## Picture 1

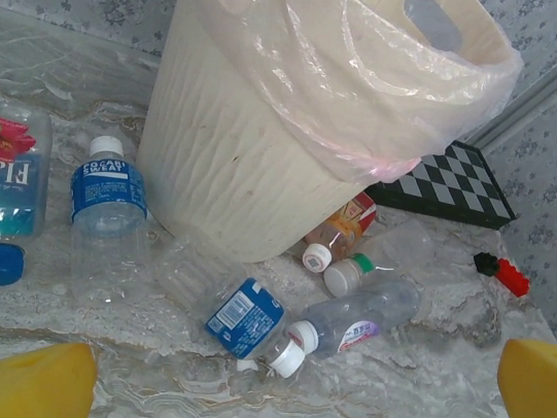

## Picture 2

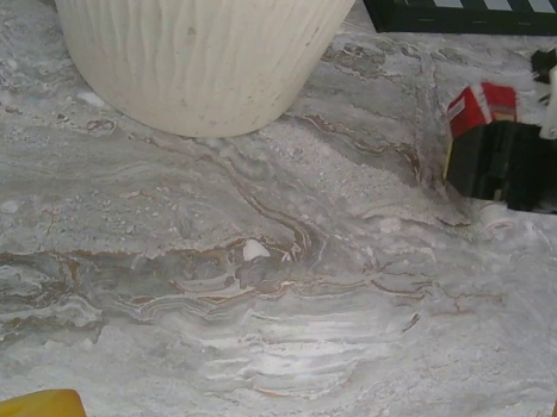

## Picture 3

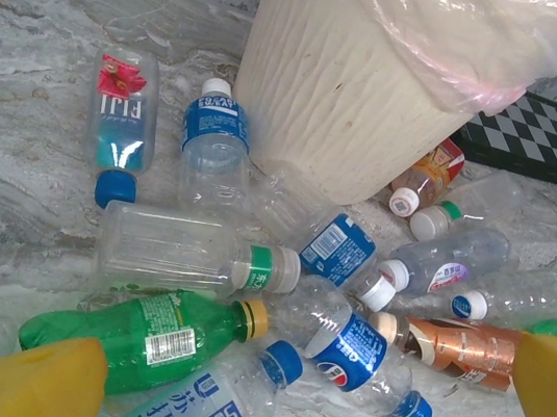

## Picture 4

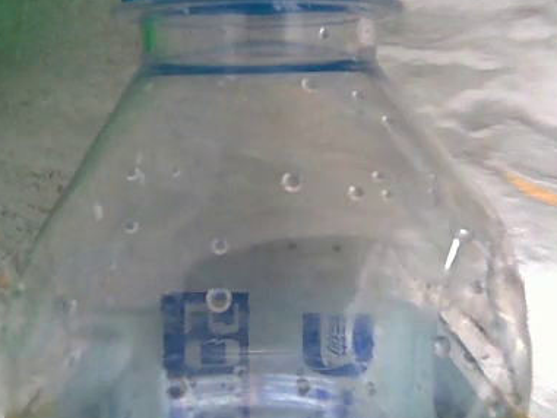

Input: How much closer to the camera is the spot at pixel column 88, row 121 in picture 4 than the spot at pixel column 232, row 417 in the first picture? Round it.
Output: 24 centimeters
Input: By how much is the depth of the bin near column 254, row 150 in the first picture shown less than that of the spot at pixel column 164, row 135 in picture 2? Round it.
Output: 11 centimeters
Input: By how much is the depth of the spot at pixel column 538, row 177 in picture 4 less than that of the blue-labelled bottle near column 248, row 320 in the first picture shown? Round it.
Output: 22 centimeters
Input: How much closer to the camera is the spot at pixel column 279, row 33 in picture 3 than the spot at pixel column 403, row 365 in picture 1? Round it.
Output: 14 centimeters
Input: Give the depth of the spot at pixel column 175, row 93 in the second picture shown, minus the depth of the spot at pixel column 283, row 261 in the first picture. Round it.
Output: -12 centimeters
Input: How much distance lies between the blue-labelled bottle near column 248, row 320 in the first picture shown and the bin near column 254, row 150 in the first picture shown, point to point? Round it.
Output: About 15 centimeters
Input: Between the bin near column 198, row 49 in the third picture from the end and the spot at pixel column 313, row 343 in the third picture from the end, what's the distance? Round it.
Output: About 23 centimeters
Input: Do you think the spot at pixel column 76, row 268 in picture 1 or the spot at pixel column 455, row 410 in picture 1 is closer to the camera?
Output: The spot at pixel column 76, row 268 in picture 1
